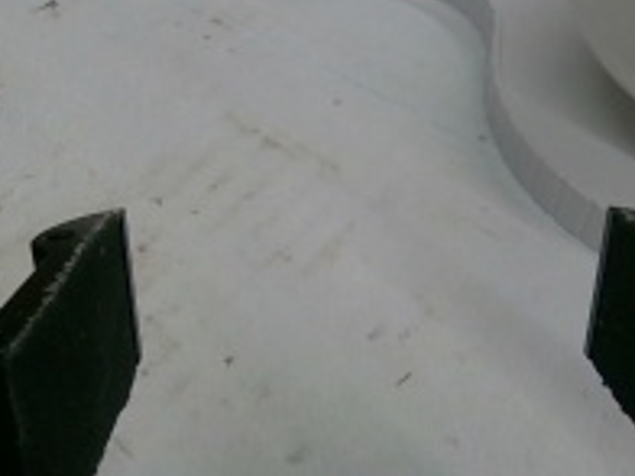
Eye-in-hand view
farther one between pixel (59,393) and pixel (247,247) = Pixel (247,247).
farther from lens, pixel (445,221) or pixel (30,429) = Pixel (445,221).
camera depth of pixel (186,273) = 0.20 metres.
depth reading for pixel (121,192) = 0.22 metres.
